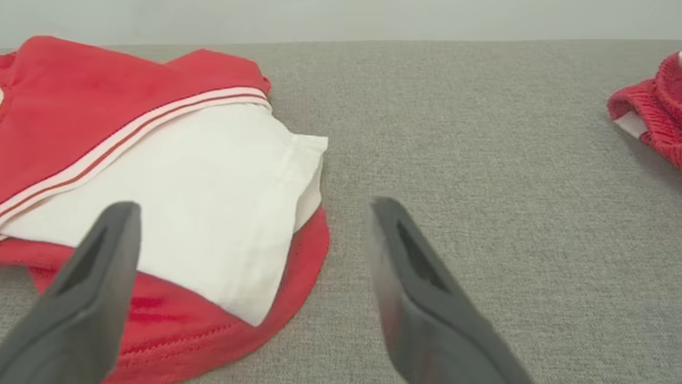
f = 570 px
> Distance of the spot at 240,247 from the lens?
212 mm
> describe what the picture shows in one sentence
A wrist camera view of a gripper over a grey woven-looking surface, with a red and white piece of clothing or cloth on the left and another red item partly in view at the right edge.
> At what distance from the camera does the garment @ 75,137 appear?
264 mm
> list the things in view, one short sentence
Two gripper fingers, a red and white fabric item, part of another red fabric item, a grey surface and a pale wall or backdrop.
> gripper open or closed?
Open, fingers apart
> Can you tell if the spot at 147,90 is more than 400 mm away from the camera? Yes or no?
no
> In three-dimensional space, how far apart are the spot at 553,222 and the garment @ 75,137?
236 mm
